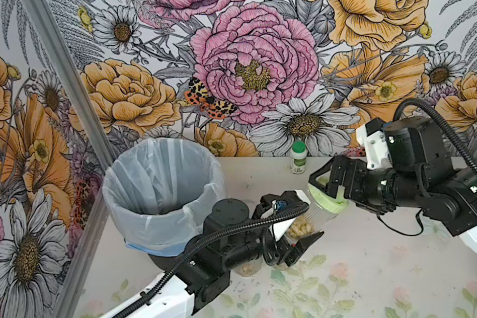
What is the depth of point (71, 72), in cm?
100.3
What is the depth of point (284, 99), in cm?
109.8
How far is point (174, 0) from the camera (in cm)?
89.1
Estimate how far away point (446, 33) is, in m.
0.958
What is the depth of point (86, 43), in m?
0.966
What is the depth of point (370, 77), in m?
1.054
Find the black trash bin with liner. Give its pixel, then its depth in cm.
(152, 183), 93.3 cm
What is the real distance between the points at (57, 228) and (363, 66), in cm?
90.8
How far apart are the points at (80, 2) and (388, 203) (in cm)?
84.2
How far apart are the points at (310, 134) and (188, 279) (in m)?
0.758
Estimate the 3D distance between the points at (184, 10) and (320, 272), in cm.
72.3
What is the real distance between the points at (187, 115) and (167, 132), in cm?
9.9
